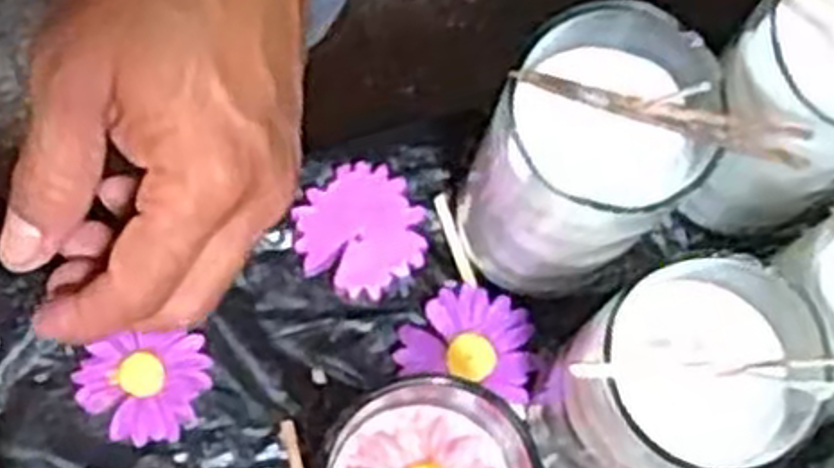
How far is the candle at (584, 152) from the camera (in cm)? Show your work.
Endpoints: (680, 23), (494, 284)
Actual span: about 11.2 cm
Span in the image = sqrt((680 - 494)^2 + (284 - 23)^2) = 320 px
Focal length: about 1260 px
Depth = focal length * actual span / span in the image = 1260 * 11.2 / 320 = 44.1 cm
